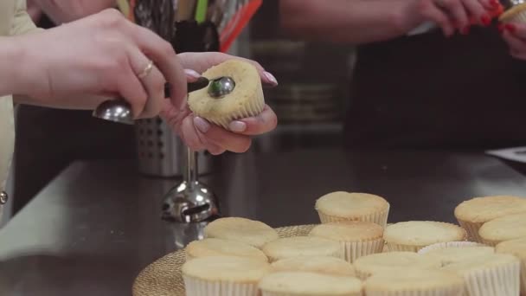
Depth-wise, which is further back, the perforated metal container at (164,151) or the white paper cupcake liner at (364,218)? the perforated metal container
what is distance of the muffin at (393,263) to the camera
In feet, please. 4 feet
